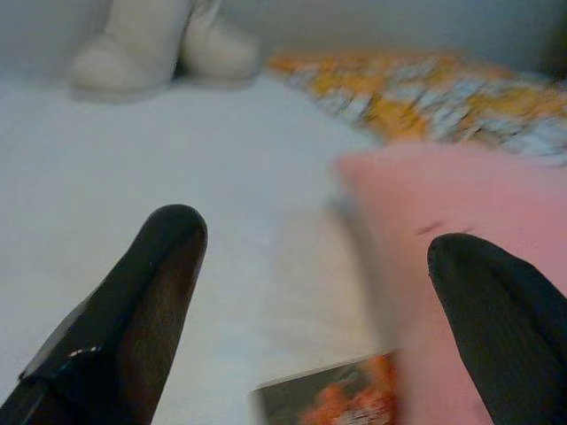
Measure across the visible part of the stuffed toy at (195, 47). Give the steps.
True span ≈ 42.1 cm
Opposite edges: (86, 47), (260, 47)
Span in the image = 260 - 86 = 174 px
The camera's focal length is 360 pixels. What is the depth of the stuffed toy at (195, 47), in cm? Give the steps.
Distance = focal length * true span / span in the image = 360 * 42.1 / 174 = 87.1 cm
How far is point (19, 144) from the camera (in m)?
0.627
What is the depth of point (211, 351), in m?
0.315
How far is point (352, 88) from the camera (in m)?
0.909
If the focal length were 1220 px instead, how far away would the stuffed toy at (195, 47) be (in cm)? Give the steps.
Distance = focal length * true span / span in the image = 1220 * 42.1 / 174 = 295.2 cm
